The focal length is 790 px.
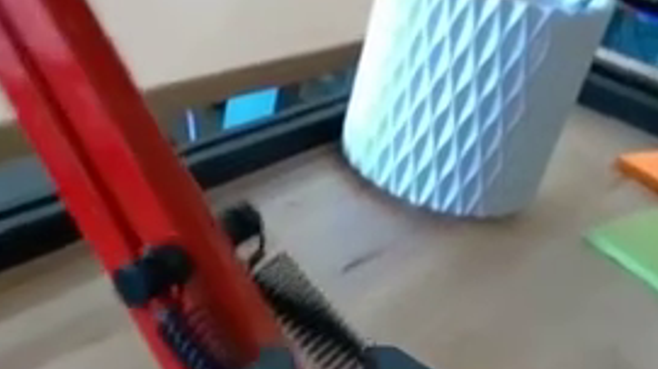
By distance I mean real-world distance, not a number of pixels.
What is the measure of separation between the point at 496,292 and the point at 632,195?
18.5 cm

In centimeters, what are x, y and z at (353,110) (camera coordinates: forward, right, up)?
(45.5, 1.3, 4.1)

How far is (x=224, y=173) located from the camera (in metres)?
0.414

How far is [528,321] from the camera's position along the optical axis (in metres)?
0.366

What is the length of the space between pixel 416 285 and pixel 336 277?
0.129ft

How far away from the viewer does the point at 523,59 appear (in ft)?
1.267

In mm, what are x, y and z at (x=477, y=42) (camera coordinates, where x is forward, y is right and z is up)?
(386, 69, 66)

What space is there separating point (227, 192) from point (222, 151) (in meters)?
0.023

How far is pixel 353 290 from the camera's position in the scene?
35.5 centimetres

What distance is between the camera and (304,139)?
466 millimetres

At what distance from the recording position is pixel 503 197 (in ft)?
1.419

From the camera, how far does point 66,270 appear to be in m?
0.319

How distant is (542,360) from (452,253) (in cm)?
8.0

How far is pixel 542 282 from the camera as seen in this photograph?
397mm

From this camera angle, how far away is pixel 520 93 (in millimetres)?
396

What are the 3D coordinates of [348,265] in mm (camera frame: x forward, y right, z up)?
(372, 8, -39)
